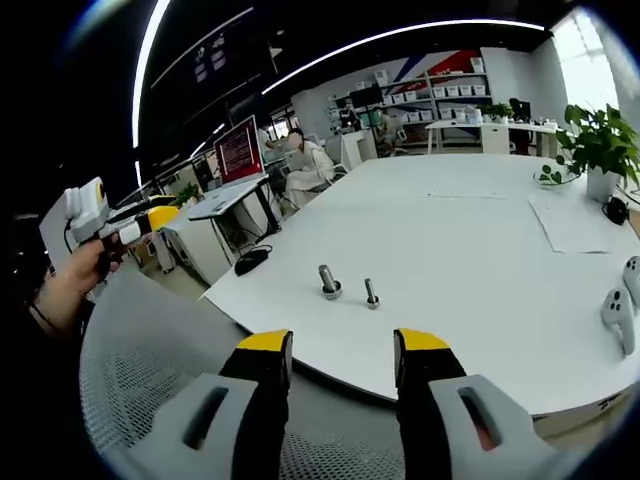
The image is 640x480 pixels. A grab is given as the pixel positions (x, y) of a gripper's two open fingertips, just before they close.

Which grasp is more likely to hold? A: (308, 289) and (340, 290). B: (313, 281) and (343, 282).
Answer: B

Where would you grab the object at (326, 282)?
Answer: [[319, 286], [338, 277]]

